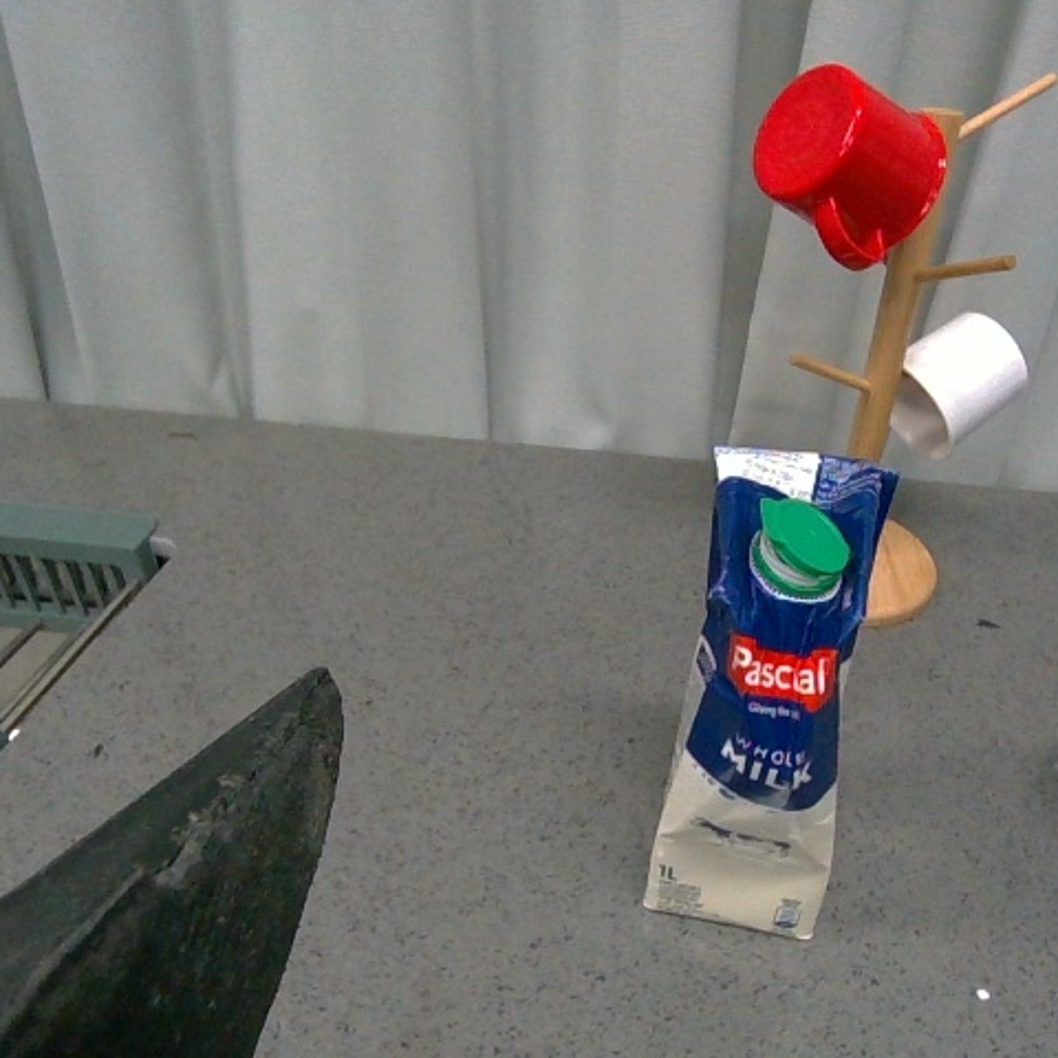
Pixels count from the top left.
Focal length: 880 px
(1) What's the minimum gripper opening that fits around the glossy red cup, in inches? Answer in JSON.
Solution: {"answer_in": 3.7}
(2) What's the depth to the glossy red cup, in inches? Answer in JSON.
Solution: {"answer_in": 15.6}
